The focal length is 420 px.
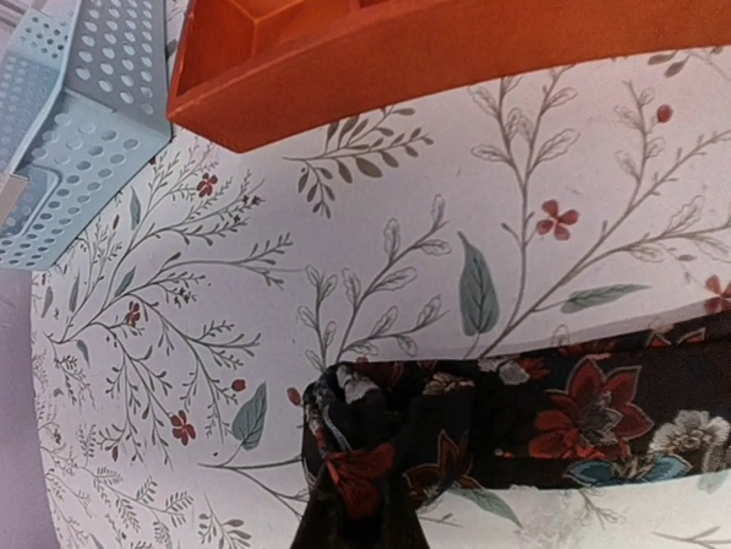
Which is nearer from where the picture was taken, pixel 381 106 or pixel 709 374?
pixel 709 374

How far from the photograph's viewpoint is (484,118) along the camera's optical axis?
143 mm

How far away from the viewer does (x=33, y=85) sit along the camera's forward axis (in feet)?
1.07

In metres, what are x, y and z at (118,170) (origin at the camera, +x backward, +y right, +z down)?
(-0.221, -0.152, -0.063)

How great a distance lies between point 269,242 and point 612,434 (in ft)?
0.49

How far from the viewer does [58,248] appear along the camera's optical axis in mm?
263

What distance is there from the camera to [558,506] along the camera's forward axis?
0.374 feet

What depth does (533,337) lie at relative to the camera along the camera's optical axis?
12.7cm

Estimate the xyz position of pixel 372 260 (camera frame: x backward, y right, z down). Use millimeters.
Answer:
(-156, 3, -5)

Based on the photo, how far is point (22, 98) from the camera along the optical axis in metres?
0.31

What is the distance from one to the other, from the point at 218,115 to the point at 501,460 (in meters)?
0.16

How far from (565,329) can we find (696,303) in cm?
4.6

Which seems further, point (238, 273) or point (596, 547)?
point (238, 273)

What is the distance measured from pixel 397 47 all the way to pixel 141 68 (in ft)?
0.59

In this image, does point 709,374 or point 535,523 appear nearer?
point 709,374

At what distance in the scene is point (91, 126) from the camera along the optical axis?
0.18 metres

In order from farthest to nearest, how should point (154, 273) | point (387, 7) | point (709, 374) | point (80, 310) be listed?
1. point (80, 310)
2. point (154, 273)
3. point (387, 7)
4. point (709, 374)

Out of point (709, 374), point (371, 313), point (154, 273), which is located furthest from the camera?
point (154, 273)

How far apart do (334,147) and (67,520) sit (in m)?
0.36

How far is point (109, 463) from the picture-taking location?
0.725ft

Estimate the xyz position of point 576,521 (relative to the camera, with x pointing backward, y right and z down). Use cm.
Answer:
(-11.0, 7.0, 8.2)

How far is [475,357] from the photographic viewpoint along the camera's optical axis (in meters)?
0.14

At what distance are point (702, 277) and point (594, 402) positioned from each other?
0.06 m
